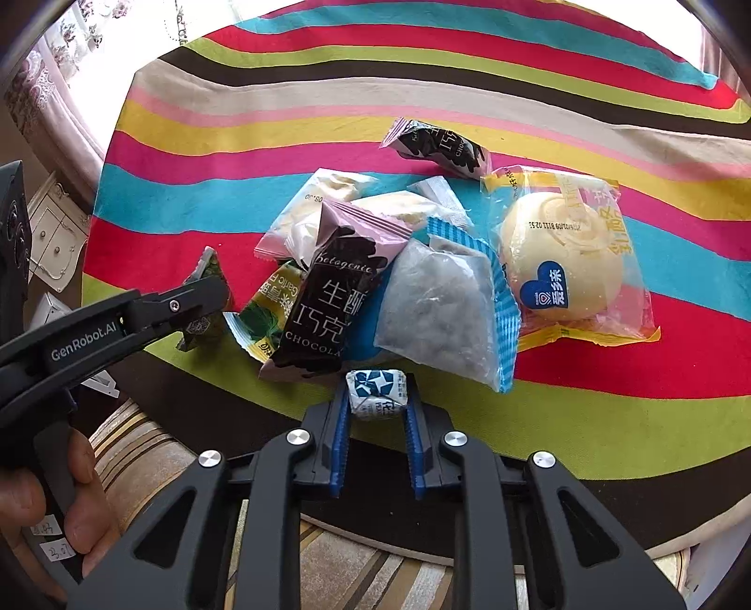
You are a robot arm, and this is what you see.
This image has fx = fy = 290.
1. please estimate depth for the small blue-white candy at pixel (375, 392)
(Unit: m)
0.101 meters.
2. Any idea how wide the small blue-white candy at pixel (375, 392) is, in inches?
0.8 inches.
